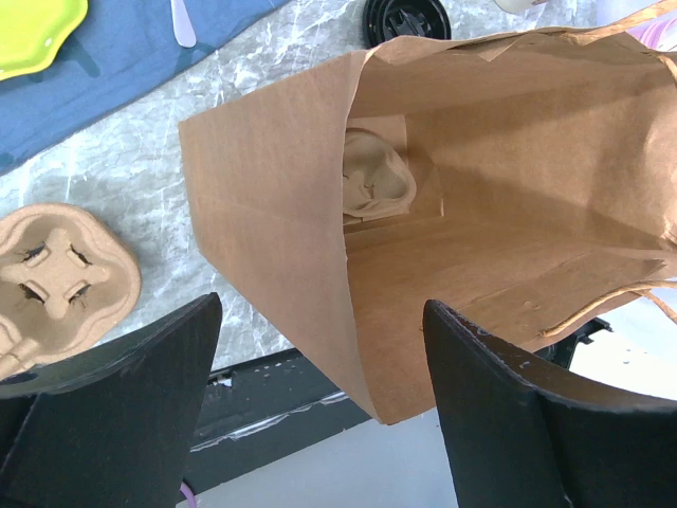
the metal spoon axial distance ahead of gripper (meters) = 0.30
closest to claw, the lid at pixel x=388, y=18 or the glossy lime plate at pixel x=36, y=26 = glossy lime plate
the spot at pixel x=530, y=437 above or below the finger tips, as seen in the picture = below
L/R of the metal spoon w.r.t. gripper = left
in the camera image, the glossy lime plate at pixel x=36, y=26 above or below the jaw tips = above
